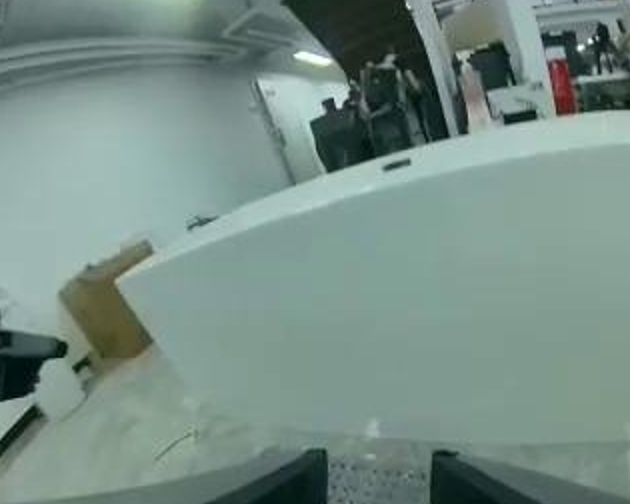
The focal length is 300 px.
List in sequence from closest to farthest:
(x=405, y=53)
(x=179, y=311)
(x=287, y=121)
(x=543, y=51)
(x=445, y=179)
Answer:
(x=445, y=179)
(x=179, y=311)
(x=543, y=51)
(x=405, y=53)
(x=287, y=121)

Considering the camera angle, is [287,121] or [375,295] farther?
[287,121]

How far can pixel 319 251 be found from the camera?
51.6 cm

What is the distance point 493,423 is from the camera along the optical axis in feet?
1.567

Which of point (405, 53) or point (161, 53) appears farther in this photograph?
point (405, 53)

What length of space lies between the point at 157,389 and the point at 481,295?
5.114 feet

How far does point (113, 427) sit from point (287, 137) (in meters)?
4.687

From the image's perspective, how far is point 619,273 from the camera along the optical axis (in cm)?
28.7

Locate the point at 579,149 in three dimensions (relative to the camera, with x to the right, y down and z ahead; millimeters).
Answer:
(311, -140, 279)

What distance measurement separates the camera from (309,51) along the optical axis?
15.514ft

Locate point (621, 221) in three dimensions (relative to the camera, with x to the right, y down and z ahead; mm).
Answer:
(384, -56, 269)

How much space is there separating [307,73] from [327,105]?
2966 millimetres

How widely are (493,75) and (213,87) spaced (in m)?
3.410

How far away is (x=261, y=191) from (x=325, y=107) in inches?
63.62

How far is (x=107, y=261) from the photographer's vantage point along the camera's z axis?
2.442 m

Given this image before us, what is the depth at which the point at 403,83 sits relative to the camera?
2.184m

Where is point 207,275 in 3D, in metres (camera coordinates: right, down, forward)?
(-0.246, 0.048, 0.685)

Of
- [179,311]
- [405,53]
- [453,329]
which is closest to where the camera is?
[453,329]

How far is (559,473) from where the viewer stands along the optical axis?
0.356m

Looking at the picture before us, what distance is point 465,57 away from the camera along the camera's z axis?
2550 mm

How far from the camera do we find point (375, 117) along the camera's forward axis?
215.4 centimetres

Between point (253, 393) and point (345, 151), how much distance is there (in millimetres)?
2874

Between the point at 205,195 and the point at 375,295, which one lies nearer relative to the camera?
the point at 375,295
